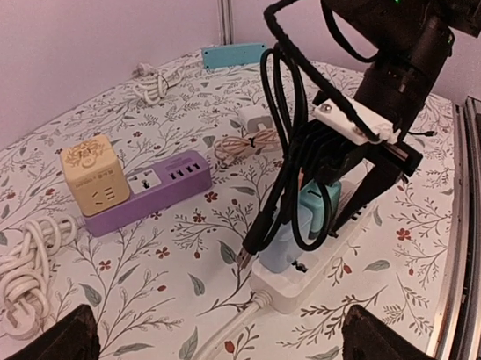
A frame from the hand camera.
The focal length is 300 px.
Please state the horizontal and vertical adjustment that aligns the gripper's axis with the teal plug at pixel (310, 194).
right 7.4 cm, then down 3.0 cm

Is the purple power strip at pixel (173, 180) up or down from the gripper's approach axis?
down

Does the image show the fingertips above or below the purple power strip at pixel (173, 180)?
below

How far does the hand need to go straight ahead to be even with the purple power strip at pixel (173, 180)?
24.0 cm

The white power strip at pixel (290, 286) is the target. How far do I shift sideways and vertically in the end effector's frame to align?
right 5.7 cm, then down 9.0 cm

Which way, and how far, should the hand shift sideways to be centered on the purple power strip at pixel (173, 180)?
left 5.2 cm

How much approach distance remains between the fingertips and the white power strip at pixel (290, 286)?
10.3 cm

